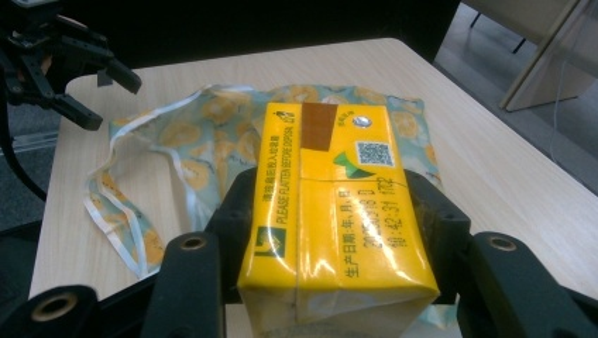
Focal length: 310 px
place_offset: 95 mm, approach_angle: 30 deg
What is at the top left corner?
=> It is a black robotic gripper.
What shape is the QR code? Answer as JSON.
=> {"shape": "square"}
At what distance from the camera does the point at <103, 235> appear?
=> 11.6 inches
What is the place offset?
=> The place offset is 95 mm.
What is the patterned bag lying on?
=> On the table
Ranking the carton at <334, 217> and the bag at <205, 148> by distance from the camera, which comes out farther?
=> the bag
